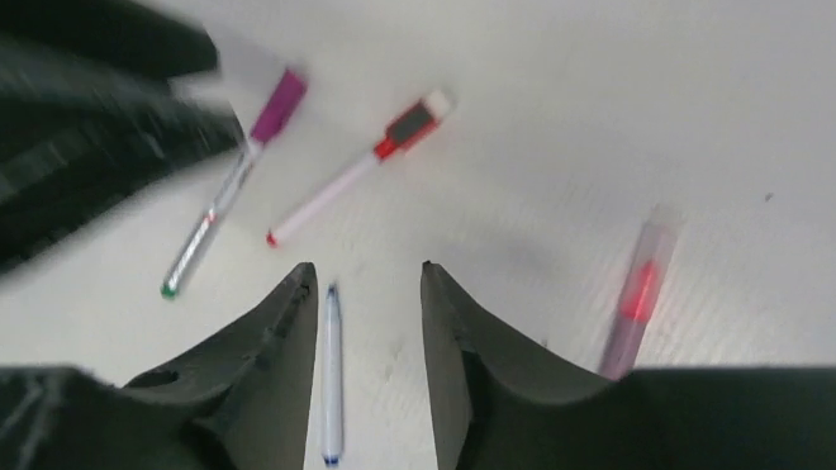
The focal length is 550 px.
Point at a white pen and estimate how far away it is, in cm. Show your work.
Position in the image: (332, 316)
Endpoints: (332, 284), (332, 468)
Span in pixels = 468 - 284 = 184 px
Actual span ≈ 9.1 cm
Distance = focal length × actual span / span in pixels = 550 × 9.1 / 184 = 27.2 cm
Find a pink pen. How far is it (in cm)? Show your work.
Position in the image: (290, 89)
Endpoints: (166, 297), (299, 75)
Span in pixels = √((299 - 166)² + (297 - 75)²) = 259 px
Actual span ≈ 14.2 cm
Distance = focal length × actual span / span in pixels = 550 × 14.2 / 259 = 30.2 cm
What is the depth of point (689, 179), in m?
0.228
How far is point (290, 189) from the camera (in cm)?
28.6
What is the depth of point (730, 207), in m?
0.223
